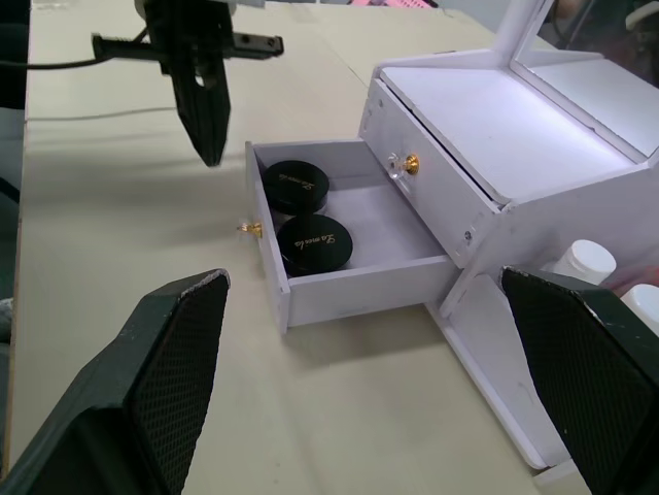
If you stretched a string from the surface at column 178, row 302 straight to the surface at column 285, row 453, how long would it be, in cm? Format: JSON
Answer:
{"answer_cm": 18.2}
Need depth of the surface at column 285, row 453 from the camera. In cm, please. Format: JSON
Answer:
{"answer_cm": 22.3}
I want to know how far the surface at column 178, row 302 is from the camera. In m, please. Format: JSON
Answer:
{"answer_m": 0.073}
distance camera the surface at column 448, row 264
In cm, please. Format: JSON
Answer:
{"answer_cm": 26.5}
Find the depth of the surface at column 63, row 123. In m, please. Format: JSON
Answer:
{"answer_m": 0.385}
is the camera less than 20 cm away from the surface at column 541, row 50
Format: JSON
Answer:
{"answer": false}
